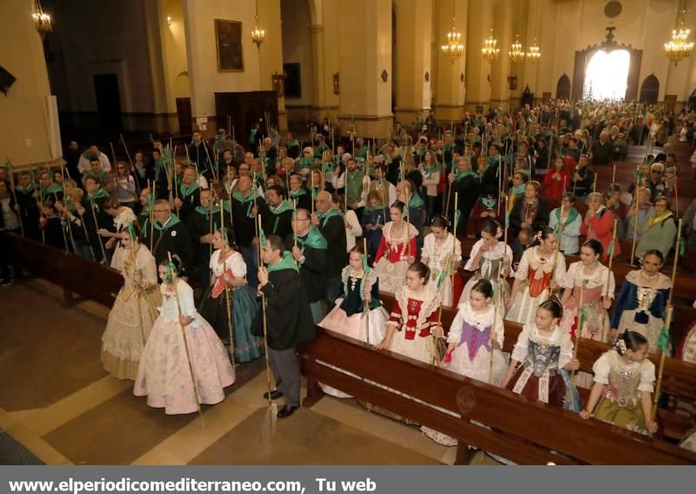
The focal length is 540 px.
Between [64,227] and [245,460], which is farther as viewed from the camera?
[64,227]

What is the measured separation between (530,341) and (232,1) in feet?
52.4

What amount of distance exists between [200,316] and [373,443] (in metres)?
2.08

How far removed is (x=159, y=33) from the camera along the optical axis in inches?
804

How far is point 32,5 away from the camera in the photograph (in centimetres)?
1201

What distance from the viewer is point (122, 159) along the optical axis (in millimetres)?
16266

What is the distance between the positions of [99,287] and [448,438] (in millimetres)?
4995

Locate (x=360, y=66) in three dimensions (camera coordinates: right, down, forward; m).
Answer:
(0.43, -6.19, 18.56)

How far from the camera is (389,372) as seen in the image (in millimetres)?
4793

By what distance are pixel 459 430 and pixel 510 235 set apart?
4.00m

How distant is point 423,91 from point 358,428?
19.9m

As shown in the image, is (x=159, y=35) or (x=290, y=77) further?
(x=290, y=77)

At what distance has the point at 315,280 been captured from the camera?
6.70m

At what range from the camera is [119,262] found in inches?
280

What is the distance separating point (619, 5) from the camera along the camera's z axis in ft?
120

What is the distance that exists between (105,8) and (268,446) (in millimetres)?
21961

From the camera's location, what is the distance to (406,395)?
16.1 ft

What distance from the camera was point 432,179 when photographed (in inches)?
444

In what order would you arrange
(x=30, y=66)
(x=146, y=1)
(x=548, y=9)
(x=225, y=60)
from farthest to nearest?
(x=548, y=9), (x=146, y=1), (x=225, y=60), (x=30, y=66)

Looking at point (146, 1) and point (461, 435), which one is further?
point (146, 1)

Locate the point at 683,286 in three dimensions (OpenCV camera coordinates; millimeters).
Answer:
(3922, 458, 6312)

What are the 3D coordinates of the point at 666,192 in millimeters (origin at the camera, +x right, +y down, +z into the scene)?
(5390, -926, 9125)

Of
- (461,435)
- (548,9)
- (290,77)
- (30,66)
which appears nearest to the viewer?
(461,435)
